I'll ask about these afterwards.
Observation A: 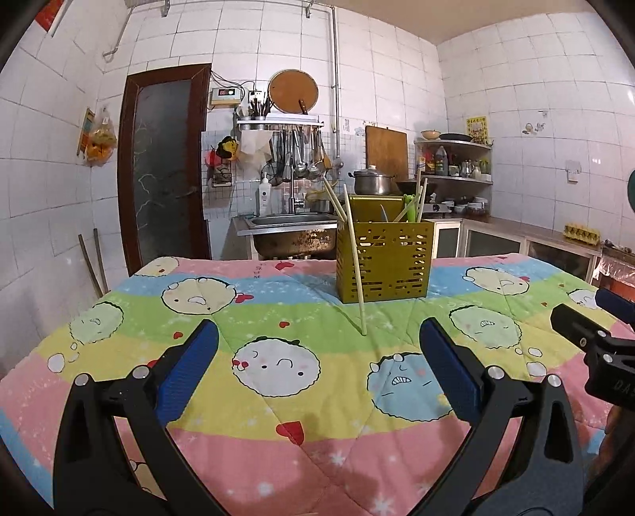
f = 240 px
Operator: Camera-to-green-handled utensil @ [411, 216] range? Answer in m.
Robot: Maybe 0.42 m.
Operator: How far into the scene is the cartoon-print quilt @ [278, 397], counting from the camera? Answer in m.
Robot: I'd estimate 0.19 m.
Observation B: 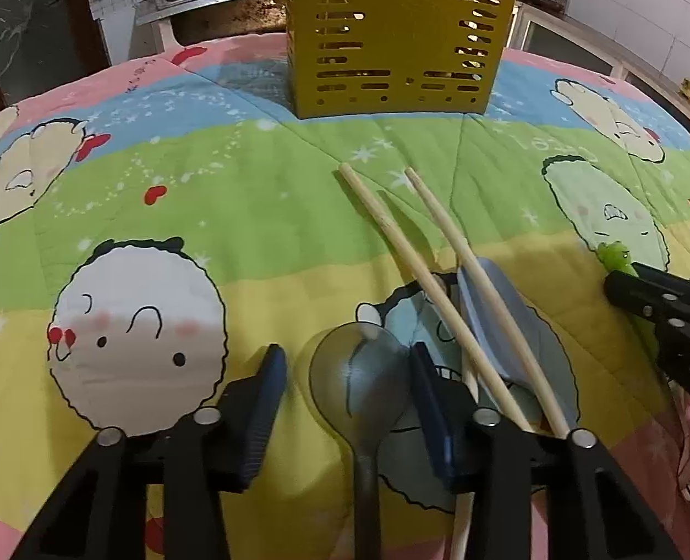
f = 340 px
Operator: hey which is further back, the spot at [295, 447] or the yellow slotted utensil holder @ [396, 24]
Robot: The yellow slotted utensil holder @ [396, 24] is further.
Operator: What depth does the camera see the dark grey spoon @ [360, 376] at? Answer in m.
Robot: Roughly 0.12 m from the viewpoint.
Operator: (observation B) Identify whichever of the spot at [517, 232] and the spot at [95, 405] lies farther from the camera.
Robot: The spot at [517, 232] sits farther back.
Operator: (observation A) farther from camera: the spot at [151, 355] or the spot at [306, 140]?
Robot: That's the spot at [306, 140].
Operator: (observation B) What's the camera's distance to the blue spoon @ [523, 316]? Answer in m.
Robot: Roughly 0.13 m from the viewpoint.
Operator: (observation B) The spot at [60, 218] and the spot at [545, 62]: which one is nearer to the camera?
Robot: The closer one is the spot at [60, 218].
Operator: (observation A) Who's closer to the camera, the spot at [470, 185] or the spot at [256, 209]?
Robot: The spot at [256, 209] is closest.
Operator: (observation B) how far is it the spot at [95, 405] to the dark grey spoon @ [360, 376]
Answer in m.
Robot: Best guess: 0.11 m.
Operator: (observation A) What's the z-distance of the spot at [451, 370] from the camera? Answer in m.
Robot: That's 0.07 m.
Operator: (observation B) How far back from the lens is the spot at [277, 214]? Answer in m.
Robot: About 0.16 m.
